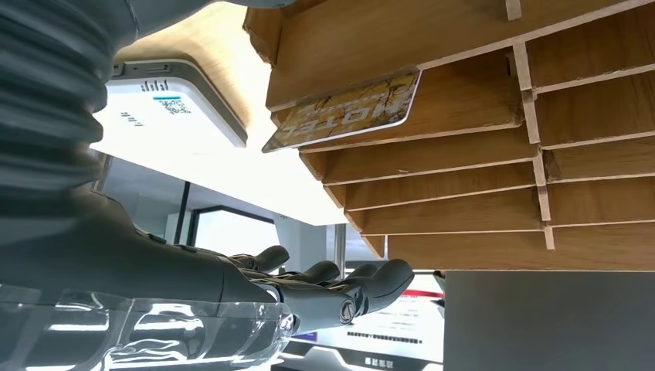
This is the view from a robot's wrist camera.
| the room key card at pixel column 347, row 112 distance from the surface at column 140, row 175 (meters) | 3.197 |
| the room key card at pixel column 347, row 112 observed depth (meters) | 0.113 |
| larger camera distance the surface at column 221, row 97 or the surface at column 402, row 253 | surface at column 221, row 97 |
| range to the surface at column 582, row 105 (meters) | 0.125 |
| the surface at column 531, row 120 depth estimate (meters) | 0.121 |
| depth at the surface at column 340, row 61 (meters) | 0.133 |
